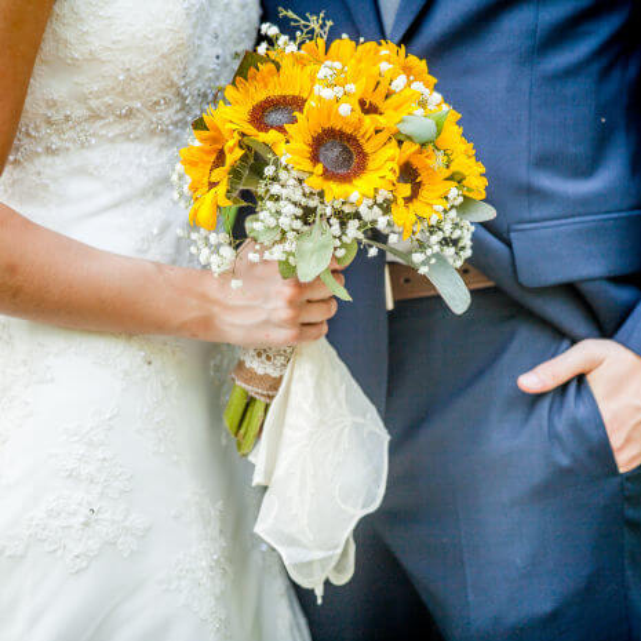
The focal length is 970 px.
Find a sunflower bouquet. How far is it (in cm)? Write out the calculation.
Pixel: (330, 175)
Opposite edges: (226, 419), (388, 43)
Apparent size = sqrt((388 - 226)^2 + (419 - 43)^2) = 409 px
Real size ≈ 32.7 cm
Distance from the camera = focal length * real size / apparent size = 970 * 32.7 / 409 = 77.6 cm
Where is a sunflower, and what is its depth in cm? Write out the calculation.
Pixel: (210, 168)
Opposite edges: (203, 226), (218, 110)
Apparent size = sqrt((218 - 203)^2 + (226 - 110)^2) = 117 px
Real size ≈ 9.4 cm
Distance from the camera = focal length * real size / apparent size = 970 * 9.4 / 117 = 77.9 cm
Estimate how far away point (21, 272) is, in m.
0.804
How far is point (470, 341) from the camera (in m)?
1.094
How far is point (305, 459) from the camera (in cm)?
91.1
